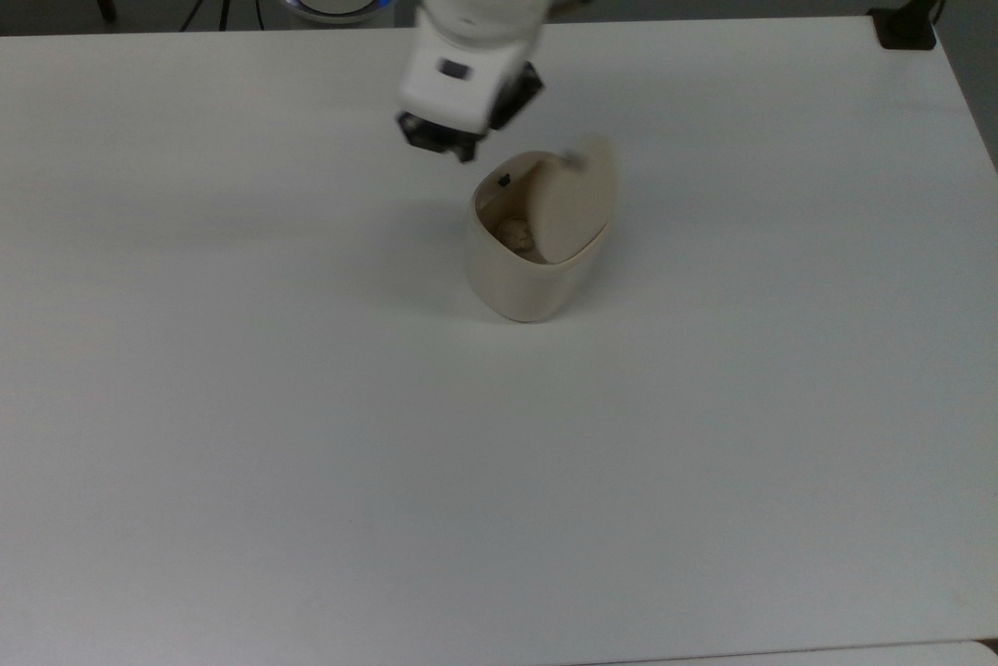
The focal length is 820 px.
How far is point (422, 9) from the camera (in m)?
0.560
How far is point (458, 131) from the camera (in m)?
0.705
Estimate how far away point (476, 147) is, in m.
0.751
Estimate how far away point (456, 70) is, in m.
0.555
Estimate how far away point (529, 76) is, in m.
0.692
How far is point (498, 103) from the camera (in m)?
0.636
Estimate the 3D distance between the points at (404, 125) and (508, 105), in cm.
9.7
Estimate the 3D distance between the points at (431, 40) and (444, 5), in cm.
3.1
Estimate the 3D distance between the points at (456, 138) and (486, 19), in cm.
19.9
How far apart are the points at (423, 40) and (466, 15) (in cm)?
4.0
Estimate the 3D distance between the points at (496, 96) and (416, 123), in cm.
12.9
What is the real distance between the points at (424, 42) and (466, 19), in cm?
3.8
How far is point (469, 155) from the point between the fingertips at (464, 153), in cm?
1.6
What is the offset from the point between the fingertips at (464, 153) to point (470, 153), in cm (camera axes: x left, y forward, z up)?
-0.5, -1.8, -0.4
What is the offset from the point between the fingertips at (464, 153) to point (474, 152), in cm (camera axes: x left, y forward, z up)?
-0.8, -2.1, -0.4
